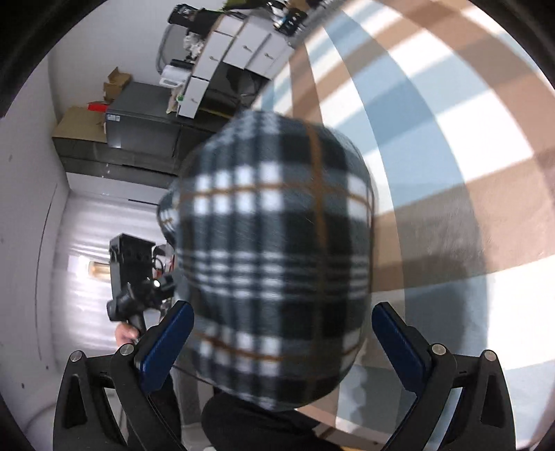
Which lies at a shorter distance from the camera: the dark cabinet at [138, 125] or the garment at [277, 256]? garment
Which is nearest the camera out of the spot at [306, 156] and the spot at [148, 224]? spot at [306, 156]
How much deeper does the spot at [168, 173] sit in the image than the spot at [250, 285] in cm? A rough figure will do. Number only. 201
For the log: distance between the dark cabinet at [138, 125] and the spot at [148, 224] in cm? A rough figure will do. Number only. 180
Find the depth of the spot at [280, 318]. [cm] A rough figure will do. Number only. 11
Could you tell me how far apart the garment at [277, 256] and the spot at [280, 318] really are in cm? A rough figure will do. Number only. 3
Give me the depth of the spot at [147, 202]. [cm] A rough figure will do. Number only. 256
